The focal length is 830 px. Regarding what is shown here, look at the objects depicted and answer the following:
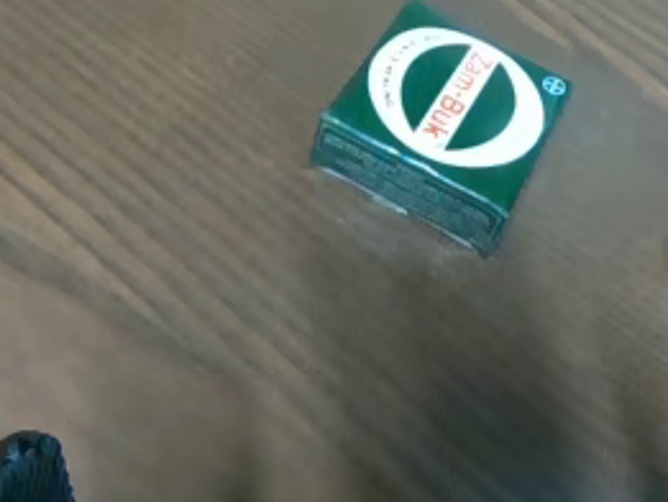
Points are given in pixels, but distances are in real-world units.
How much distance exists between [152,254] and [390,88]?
0.274 feet

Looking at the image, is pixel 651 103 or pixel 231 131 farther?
pixel 651 103

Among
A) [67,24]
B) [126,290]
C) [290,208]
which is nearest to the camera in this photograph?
[126,290]

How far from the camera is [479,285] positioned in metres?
0.249

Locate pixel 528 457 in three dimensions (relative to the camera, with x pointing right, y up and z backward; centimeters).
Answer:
(5.3, -5.5, -22.3)

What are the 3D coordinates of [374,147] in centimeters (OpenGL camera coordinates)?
(1.2, 3.0, -24.0)

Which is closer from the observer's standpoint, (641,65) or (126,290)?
(126,290)

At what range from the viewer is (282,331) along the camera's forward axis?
0.232 metres

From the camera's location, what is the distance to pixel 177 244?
0.241 metres

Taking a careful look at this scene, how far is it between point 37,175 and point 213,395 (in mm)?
83

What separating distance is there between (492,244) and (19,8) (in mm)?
170

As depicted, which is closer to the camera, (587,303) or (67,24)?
(587,303)

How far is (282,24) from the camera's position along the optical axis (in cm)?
29.3

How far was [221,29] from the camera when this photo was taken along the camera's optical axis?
287 mm

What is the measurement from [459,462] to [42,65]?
0.568 feet

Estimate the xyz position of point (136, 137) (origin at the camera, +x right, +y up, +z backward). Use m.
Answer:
(-0.058, 0.035, -0.258)

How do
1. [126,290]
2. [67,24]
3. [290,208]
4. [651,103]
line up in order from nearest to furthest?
[126,290] < [290,208] < [67,24] < [651,103]

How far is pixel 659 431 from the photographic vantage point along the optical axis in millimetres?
232

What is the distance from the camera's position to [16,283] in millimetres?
229

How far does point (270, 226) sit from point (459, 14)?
0.123m

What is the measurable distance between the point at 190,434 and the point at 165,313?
0.034 metres

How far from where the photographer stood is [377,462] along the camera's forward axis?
21.7 centimetres

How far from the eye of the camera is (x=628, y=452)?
0.227 meters
